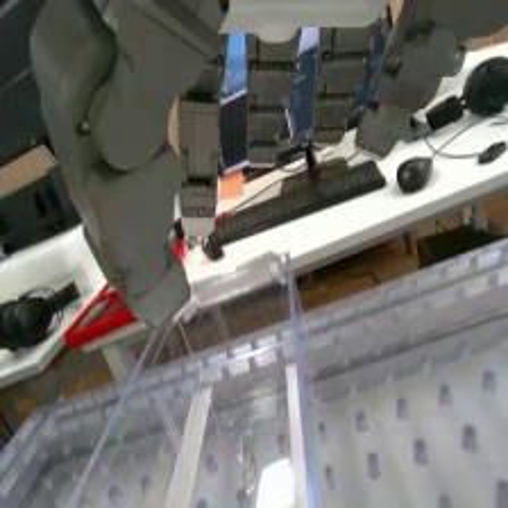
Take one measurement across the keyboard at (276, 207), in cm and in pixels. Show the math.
True size: about 42.8 cm
Endpoints: (208, 238), (374, 165)
Size in pixels = sqrt((374 - 208)^2 + (238 - 165)^2) = 181 px
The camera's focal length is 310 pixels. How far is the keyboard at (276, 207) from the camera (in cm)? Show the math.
Depth = focal length * true size / size in pixels = 310 * 42.8 / 181 = 73.3 cm
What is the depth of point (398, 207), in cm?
55.8
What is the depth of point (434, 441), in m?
0.160
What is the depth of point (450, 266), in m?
0.263
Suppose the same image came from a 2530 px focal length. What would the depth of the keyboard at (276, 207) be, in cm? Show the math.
Depth = focal length * true size / size in pixels = 2530 * 42.8 / 181 = 598.3 cm
